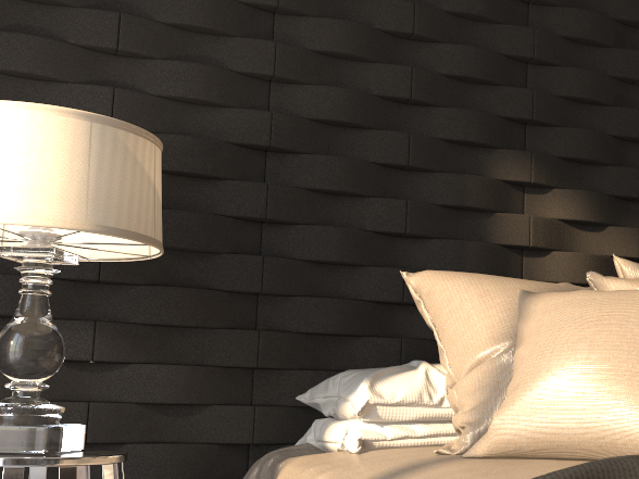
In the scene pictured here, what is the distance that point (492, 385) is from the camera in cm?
201

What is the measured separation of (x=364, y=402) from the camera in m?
2.16

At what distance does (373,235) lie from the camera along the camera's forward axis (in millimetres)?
2746

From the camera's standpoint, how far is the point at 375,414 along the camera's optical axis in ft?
7.18

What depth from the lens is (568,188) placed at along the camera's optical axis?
9.67ft

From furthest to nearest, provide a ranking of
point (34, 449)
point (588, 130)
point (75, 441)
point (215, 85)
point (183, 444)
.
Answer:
point (588, 130), point (215, 85), point (183, 444), point (75, 441), point (34, 449)

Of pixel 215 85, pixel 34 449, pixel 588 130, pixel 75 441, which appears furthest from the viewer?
pixel 588 130

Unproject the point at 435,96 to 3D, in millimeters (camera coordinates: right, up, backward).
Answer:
(343, 427, -2848)

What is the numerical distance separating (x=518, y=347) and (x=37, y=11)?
4.98 ft

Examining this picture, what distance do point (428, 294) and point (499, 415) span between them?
0.55m

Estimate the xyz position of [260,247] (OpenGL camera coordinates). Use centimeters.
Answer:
(-16, -2, -268)

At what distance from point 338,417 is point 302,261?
0.46 metres

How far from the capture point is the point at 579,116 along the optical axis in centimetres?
300

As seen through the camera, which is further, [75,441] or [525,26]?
[525,26]

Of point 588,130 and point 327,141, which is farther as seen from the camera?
point 588,130

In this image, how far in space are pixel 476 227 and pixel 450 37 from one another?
0.58 meters

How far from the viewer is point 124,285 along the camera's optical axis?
2565 mm

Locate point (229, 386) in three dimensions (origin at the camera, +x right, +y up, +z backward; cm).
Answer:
(-23, -39, -259)

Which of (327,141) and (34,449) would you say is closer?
(34,449)

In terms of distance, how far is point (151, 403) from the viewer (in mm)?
2521

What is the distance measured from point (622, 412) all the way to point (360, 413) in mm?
681

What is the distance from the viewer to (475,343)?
2.12 meters

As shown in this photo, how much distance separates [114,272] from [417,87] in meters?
1.00
